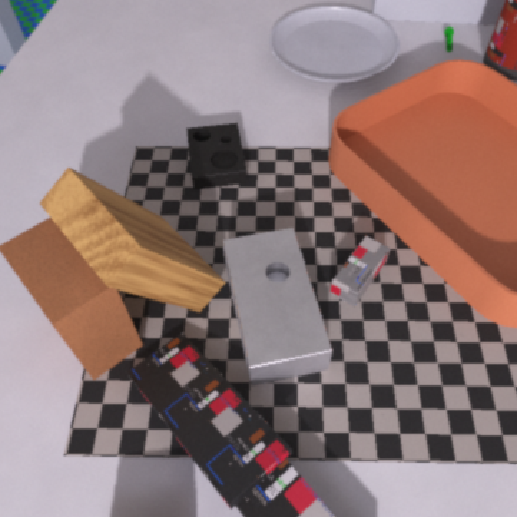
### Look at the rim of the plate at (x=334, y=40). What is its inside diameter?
~166 mm

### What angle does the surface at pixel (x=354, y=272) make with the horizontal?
~0°

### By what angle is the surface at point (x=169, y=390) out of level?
~12°

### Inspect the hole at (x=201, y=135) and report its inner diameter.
~19 mm

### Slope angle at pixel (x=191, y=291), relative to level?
~90°

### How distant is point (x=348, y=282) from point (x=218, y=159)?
~205 mm

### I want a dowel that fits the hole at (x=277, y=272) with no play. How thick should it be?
~21 mm

